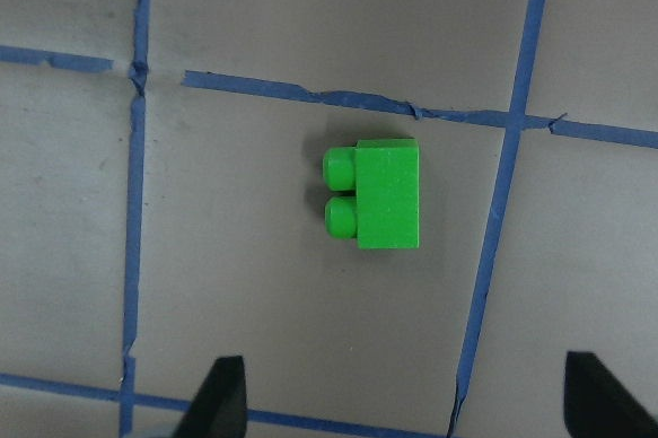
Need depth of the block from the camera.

about 30.5 centimeters

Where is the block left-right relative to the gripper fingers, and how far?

left: 0.5 centimeters

